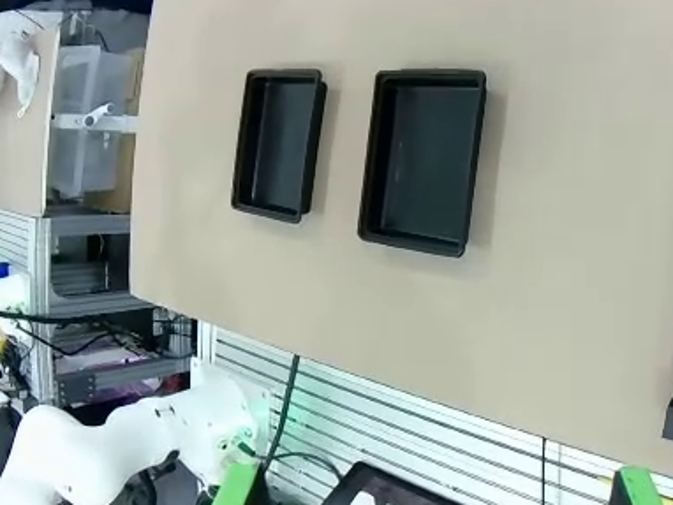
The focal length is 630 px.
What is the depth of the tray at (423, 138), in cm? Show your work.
Real span ≈ 18.9 cm
Opposite edges: (411, 248), (432, 71)
Span in the image = √((432 - 411)² + (248 - 71)²) = 178 px
Depth = focal length × real span / span in the image = 630 × 18.9 / 178 = 66.9 cm
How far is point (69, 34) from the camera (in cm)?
275.6
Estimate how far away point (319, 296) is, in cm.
78.7
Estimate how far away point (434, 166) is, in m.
0.671
